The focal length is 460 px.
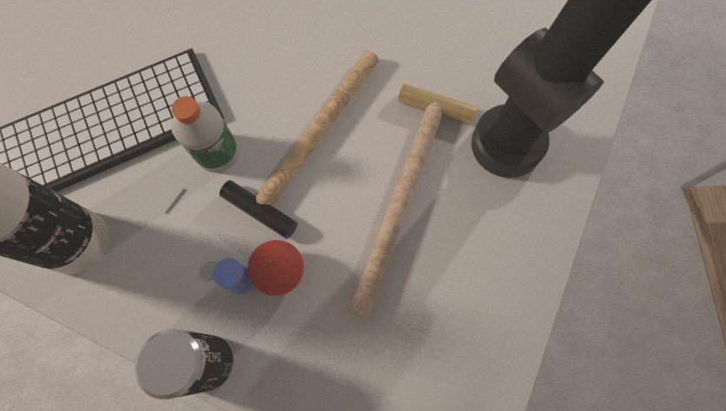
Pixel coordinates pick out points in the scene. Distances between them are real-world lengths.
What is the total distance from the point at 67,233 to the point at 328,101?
1.203ft

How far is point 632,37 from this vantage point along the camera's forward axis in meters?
0.711

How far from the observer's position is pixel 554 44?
0.441 m

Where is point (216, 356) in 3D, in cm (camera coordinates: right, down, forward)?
(-16.1, 16.5, 50.7)

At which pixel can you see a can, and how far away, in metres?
(182, 364), 0.455 metres

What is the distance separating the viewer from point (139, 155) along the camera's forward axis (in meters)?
0.659

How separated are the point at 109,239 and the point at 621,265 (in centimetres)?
123.6

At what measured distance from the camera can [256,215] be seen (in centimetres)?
60.6

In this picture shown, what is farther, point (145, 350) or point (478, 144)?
point (478, 144)

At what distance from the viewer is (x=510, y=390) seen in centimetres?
55.5

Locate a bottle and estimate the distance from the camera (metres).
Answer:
[204, 134], 0.565 metres

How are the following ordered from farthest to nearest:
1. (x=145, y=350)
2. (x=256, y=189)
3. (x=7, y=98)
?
(x=7, y=98) > (x=256, y=189) > (x=145, y=350)

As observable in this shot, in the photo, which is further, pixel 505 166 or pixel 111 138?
pixel 111 138

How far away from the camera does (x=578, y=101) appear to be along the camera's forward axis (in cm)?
47.8

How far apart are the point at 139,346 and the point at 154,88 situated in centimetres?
36.4

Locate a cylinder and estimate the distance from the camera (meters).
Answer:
[232, 276], 0.544 meters

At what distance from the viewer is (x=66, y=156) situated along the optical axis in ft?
2.118

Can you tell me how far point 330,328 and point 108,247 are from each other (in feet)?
1.046

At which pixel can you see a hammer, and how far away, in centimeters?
(297, 155), 63.0 centimeters

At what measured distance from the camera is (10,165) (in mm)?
645

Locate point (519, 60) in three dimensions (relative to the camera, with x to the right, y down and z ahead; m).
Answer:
(0.163, -0.150, 0.481)
